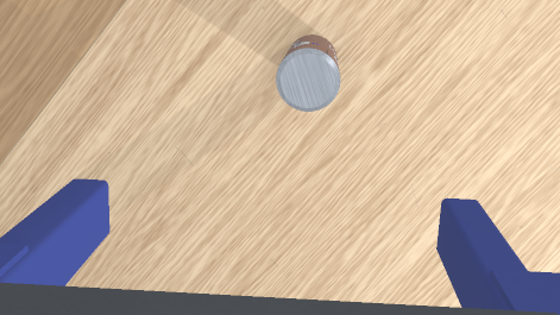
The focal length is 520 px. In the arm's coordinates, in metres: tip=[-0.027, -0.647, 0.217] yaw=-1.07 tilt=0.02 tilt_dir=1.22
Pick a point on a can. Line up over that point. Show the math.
Can: at (309, 74)
Spot straight below the gripper: (307, 70)
Offset right in the picture ≈ 0.002 m
Offset up in the picture ≈ -0.003 m
Picture right, in the arm's axes = (cos(yaw), sin(yaw)) = (cos(-1.07), sin(-1.07)) = (0.480, -0.877)
Picture up, in the arm's axes = (-sin(yaw), cos(yaw)) = (0.877, 0.480)
Move = offset right · picture right + offset up · picture up = 0.002 · (0.480, -0.877) + (-0.003) · (0.877, 0.480) = (-0.002, -0.003) m
Goal = tip + move = (-0.027, -0.647) + (-0.002, -0.003) = (-0.029, -0.650) m
Length of the move = √((-0.002)² + (-0.003)²) = 0.004 m
Lined up already (within 0.02 m)? 0.004 < 0.02, so yes
